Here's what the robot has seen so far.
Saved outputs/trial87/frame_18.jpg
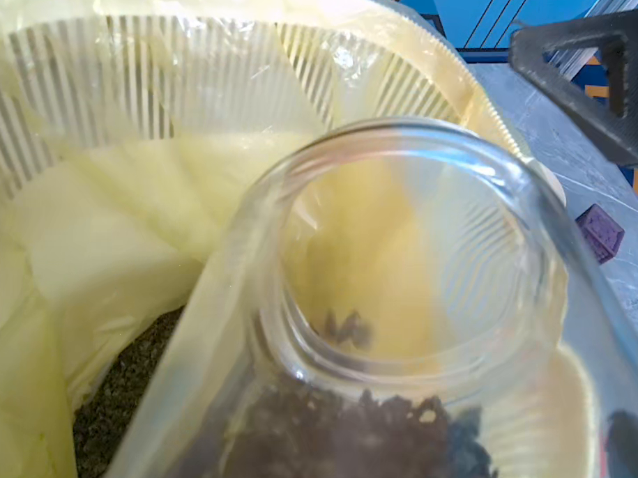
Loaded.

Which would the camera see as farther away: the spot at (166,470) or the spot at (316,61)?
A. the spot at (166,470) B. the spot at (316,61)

B

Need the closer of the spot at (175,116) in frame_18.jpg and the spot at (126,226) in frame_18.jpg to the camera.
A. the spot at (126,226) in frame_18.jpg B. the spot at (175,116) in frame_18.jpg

B

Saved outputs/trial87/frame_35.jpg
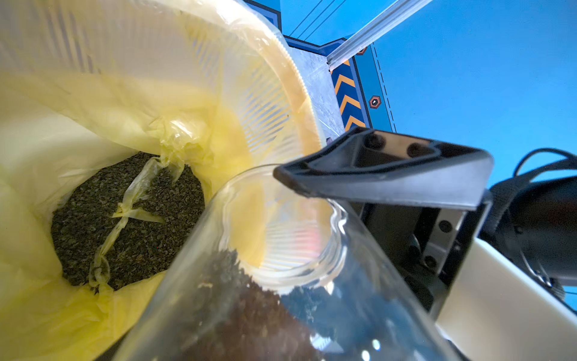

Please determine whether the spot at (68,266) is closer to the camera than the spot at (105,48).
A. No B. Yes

A

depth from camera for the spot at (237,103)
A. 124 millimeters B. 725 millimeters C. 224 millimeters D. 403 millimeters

C

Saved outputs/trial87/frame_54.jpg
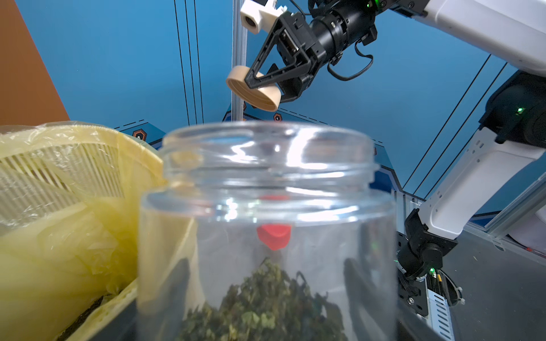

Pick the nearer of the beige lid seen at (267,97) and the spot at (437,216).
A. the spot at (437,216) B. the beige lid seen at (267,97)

B

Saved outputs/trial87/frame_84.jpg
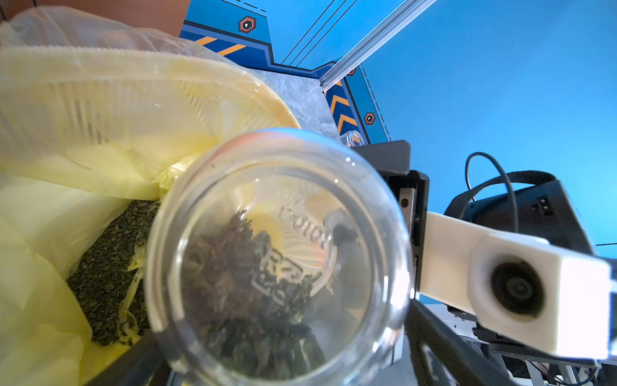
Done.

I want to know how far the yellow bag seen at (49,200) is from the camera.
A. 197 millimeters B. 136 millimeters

A

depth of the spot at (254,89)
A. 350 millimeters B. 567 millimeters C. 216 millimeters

C

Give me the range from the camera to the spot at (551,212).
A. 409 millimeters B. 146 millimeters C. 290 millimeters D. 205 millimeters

B

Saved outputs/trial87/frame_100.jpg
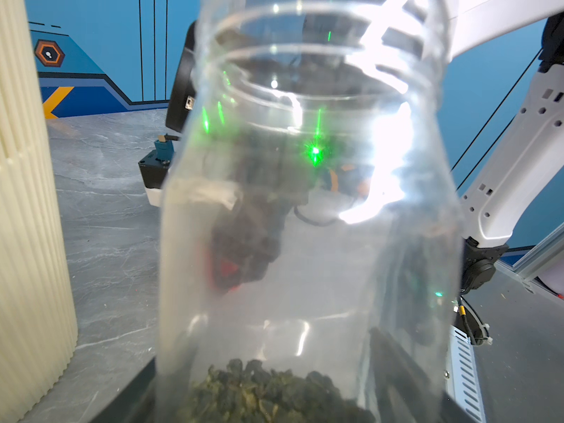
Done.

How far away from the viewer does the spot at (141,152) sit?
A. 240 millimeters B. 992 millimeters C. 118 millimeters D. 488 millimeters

D

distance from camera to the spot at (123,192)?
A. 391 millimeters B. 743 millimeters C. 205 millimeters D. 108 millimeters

A

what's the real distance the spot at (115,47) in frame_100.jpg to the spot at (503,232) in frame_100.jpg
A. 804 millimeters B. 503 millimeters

A

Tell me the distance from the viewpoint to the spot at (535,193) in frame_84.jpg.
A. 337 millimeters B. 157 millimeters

B

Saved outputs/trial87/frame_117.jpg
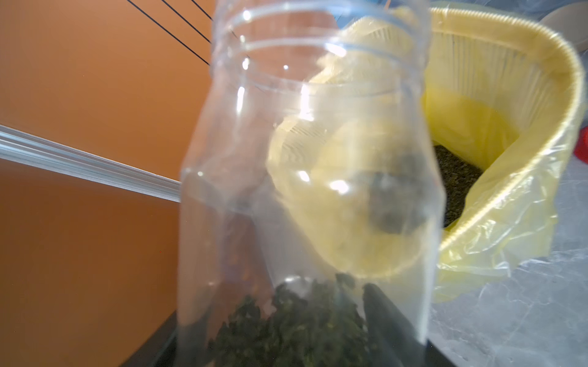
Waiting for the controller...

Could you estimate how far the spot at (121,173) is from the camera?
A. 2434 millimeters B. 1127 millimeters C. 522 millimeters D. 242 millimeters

C

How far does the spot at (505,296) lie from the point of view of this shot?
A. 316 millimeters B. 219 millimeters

A

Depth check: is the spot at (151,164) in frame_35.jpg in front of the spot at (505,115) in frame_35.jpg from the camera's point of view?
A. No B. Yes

B

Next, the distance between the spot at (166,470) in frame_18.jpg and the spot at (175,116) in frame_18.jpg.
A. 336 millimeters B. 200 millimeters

B

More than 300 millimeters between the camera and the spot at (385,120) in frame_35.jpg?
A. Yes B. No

A

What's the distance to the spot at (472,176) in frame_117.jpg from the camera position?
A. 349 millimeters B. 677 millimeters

A

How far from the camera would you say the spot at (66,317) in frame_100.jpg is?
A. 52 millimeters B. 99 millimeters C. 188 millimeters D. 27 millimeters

C

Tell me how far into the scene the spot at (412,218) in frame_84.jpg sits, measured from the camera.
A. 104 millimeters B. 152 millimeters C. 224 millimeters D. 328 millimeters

B

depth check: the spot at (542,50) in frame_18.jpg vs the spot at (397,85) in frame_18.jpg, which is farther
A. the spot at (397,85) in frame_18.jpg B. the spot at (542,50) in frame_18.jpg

A

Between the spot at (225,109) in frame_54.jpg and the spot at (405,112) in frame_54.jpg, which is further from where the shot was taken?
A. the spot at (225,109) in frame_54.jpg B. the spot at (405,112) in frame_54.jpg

A

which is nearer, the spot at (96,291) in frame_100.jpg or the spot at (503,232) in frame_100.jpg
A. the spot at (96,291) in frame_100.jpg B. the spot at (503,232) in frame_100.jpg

A

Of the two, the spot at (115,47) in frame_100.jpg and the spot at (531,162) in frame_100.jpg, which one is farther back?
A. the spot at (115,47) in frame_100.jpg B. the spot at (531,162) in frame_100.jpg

A

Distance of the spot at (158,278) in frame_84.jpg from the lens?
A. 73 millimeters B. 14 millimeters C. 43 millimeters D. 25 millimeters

A

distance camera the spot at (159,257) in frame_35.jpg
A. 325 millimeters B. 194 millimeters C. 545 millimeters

A

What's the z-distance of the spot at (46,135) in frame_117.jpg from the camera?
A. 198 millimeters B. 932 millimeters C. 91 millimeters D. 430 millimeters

D

